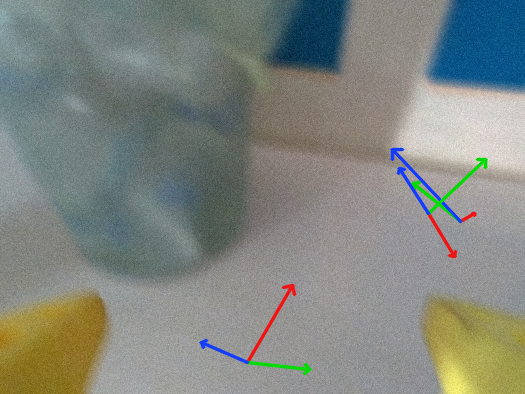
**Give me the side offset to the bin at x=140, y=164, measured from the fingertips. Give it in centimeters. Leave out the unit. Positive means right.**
-10.6

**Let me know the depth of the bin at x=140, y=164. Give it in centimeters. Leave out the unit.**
27.4

